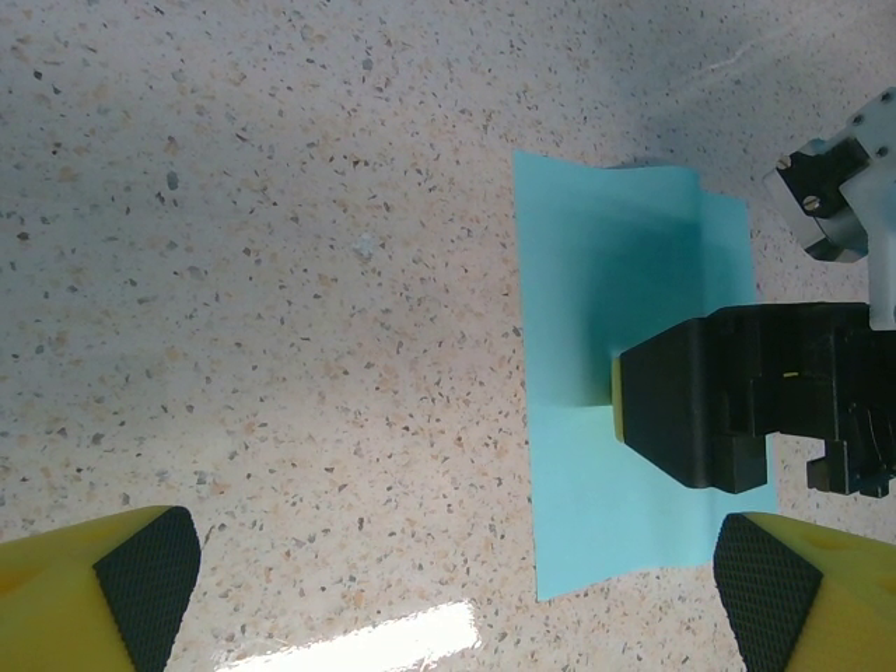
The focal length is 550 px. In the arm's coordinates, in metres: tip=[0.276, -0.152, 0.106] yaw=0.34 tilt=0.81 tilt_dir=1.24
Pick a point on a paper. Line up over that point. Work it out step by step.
Paper: at (630, 252)
Spot straight below the gripper: (291, 476)
Offset right in the image ≈ 0.164 m
Offset up in the image ≈ 0.098 m
Image right, in the arm's axes = (cos(yaw), sin(yaw)) = (cos(0.34), sin(0.34)) = (0.943, 0.333)
Image up, in the arm's axes = (-sin(yaw), cos(yaw)) = (-0.333, 0.943)
Move = offset right * image right + offset up * image up = 0.164 * (0.943, 0.333) + 0.098 * (-0.333, 0.943) = (0.122, 0.147) m
Target = tip + move = (0.276, -0.152) + (0.122, 0.147) = (0.398, -0.005) m
Distance to move = sqrt(0.122^2 + 0.147^2) = 0.191 m
Lined up before moving (within 0.02 m)? 0.191 >= 0.02, so no
